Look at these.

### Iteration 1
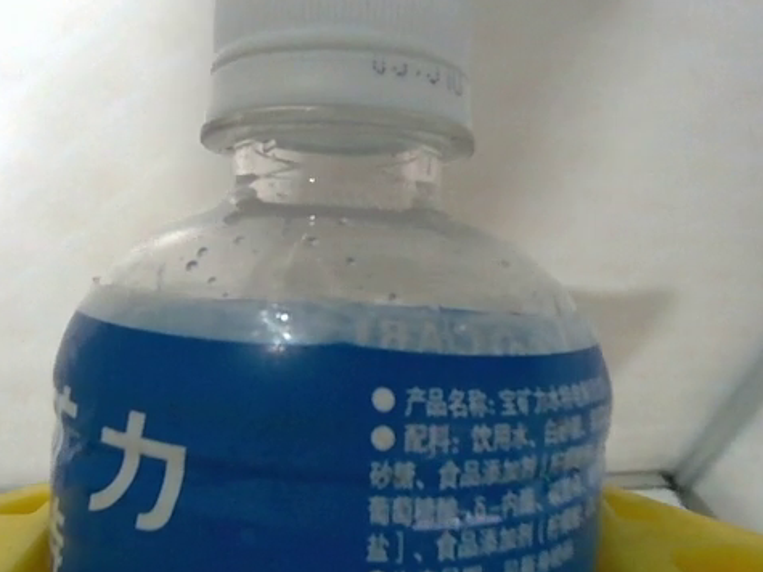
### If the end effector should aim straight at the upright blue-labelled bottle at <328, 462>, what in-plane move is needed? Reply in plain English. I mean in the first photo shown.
The offset is 0.0 inches to the right and 1.3 inches up.


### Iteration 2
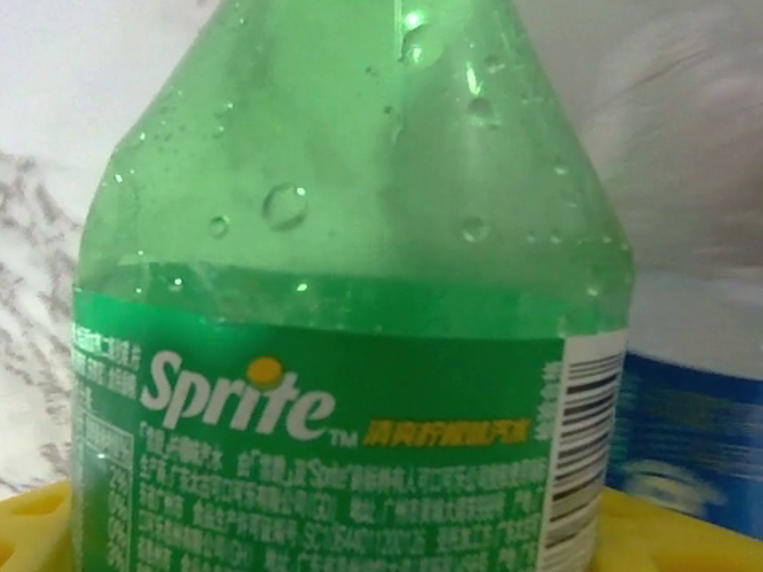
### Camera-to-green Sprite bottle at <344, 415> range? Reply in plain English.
2.1 inches or so.


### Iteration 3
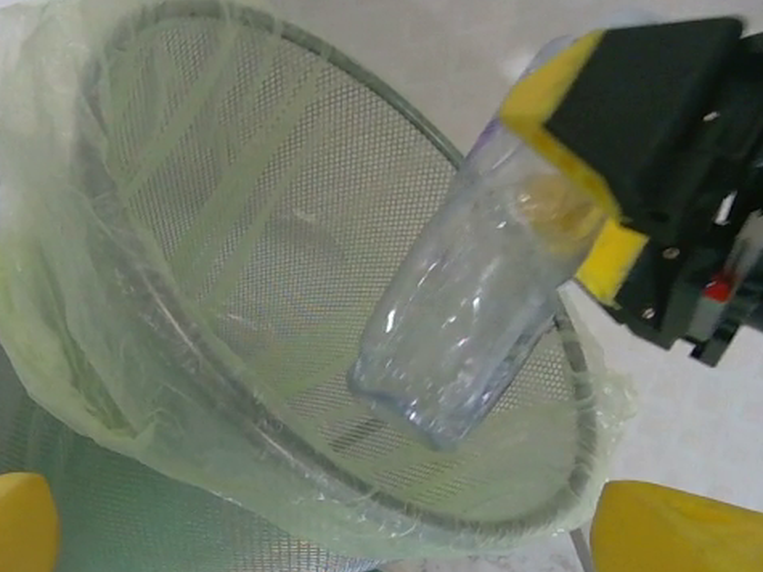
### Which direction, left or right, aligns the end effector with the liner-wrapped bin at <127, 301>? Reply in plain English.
Left, judging by the image.


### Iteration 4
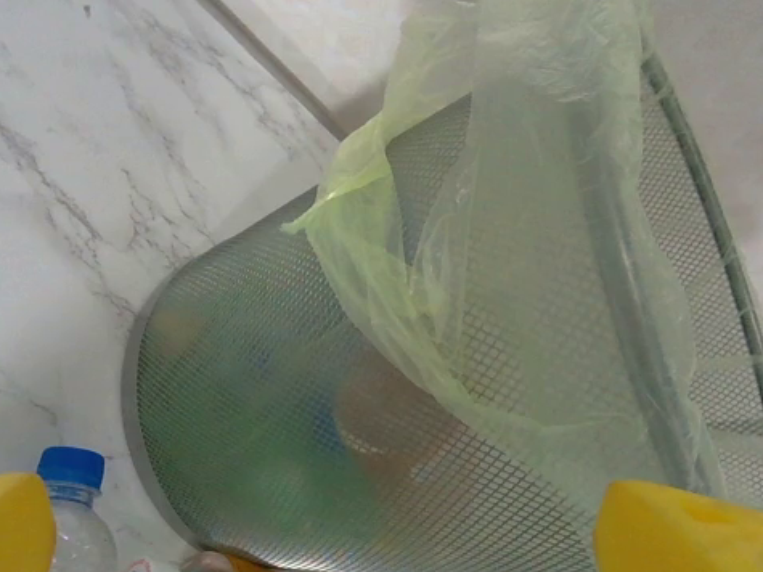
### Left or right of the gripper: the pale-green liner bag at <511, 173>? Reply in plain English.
Right for the pale-green liner bag at <511, 173>.

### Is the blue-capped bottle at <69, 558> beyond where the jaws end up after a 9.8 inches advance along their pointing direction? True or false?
False

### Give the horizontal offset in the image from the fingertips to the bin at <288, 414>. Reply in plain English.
Around 0.6 inches to the left.


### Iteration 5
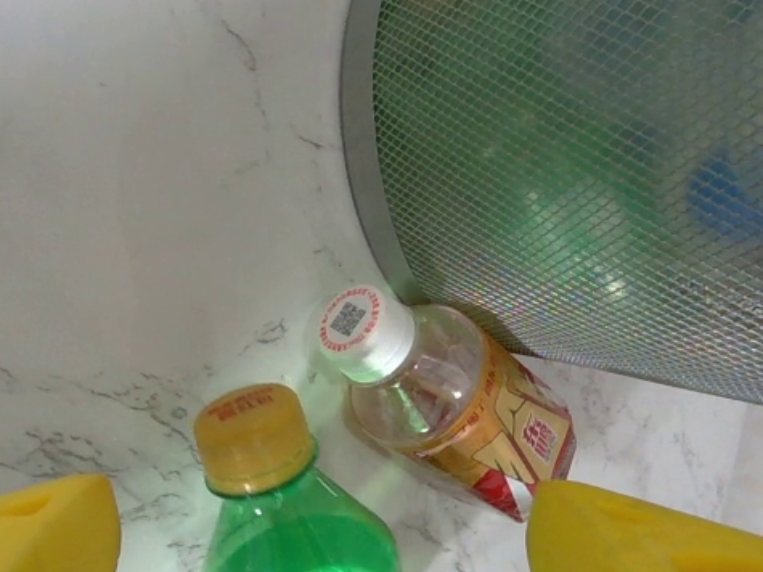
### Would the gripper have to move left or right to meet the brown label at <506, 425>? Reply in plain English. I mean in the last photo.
Looks like right.

